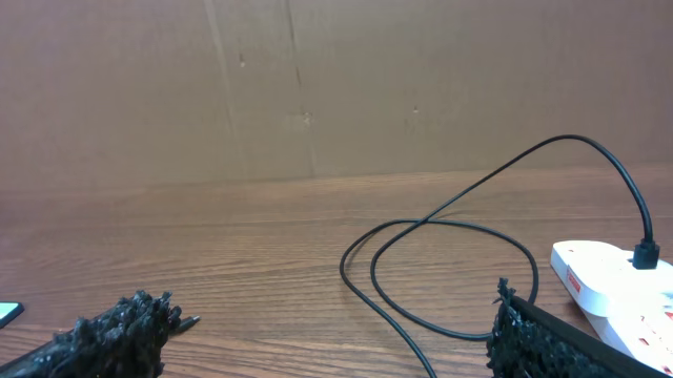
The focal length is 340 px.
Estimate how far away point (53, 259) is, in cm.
50.7
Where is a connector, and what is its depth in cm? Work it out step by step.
Location: (646, 253)
Endpoints: (643, 269), (648, 242)
Span in pixels = √((648 − 643)² + (269 − 242)²) = 27 px
True span ≈ 2.2 cm
Distance from the camera = focal length × true span ÷ span in pixels = 340 × 2.2 ÷ 27 = 27.7 cm
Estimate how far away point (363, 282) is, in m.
0.377
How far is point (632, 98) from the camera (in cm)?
51.4
